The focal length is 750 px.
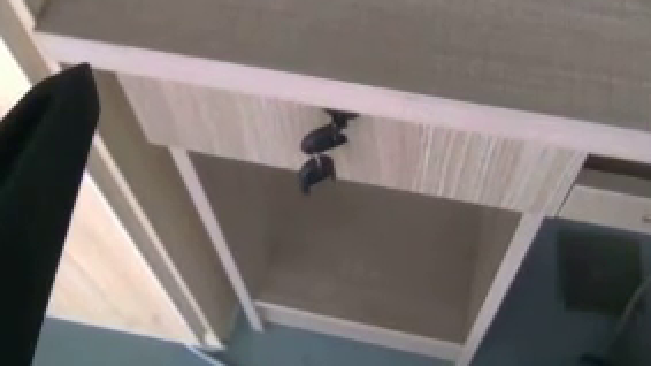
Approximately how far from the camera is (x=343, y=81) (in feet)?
1.140

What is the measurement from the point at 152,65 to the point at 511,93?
17.4 cm

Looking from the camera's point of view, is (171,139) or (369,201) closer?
(171,139)

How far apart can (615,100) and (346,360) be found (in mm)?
673

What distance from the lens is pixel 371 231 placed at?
90.1 centimetres

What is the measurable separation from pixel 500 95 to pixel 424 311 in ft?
1.781

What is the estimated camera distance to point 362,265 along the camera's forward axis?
0.881m

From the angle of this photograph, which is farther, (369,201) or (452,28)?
(369,201)

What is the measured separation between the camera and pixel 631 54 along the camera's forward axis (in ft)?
1.184

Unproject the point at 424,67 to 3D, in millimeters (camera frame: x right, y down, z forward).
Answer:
(46, -55, 352)

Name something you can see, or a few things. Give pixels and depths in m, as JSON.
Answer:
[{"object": "drawer handle", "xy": [316, 150], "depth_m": 0.413}]

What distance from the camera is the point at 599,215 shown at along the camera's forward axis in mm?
470

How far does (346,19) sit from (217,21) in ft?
0.209

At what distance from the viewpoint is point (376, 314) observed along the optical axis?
0.855m

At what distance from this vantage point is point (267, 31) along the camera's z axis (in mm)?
361

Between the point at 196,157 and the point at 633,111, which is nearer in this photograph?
the point at 633,111

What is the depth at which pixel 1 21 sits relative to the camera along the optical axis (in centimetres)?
36.7

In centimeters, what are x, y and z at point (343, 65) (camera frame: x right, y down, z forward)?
(0.8, -5.6, 35.1)
